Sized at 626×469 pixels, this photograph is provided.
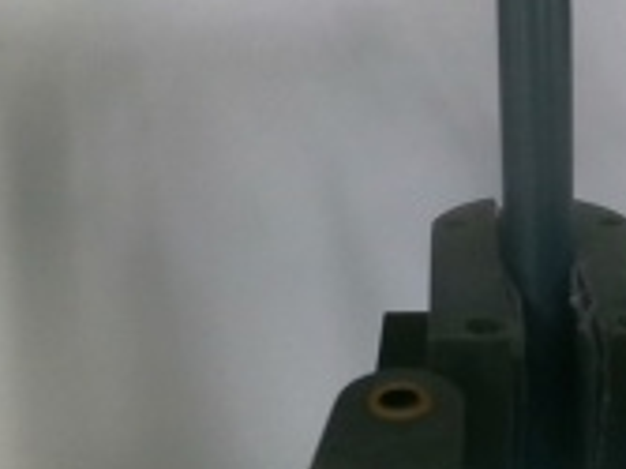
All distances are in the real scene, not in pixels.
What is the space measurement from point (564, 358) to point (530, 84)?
29 mm

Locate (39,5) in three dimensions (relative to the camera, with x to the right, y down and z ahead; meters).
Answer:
(-0.109, -0.093, 0.354)

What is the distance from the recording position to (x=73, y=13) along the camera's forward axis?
343mm

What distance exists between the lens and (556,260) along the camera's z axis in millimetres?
84

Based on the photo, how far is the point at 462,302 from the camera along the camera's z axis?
0.263ft

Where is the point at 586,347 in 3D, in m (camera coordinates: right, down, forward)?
(0.026, 0.011, 0.076)

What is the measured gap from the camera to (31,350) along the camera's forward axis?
0.226m

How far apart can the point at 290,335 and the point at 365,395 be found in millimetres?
140

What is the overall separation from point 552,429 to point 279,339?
0.422 ft

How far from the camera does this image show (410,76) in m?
0.269

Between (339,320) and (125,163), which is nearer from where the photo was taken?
(339,320)

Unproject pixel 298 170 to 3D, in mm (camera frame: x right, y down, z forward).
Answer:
(-3, -19, 251)

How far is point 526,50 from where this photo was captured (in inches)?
3.26

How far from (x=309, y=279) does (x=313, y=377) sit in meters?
0.031

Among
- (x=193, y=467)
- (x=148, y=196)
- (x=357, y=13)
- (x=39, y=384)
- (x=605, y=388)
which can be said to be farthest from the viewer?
(x=357, y=13)

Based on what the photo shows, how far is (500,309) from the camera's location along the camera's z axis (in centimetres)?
7.8

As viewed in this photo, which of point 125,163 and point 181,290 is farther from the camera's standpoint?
point 125,163

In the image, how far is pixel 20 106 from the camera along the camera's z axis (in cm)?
30.4

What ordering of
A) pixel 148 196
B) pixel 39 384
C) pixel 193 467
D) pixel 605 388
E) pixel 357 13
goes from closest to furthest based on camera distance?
pixel 605 388
pixel 193 467
pixel 39 384
pixel 148 196
pixel 357 13

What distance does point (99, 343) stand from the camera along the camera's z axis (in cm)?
22.2

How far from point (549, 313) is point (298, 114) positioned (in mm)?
193

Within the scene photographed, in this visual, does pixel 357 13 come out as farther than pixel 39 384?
Yes

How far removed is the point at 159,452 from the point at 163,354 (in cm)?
2.7
